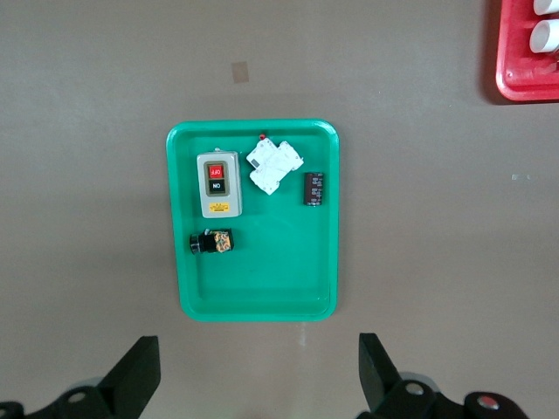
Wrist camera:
Counting only the direction the gripper points, the green tray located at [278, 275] is ahead of the jaw tips by 414 millimetres.
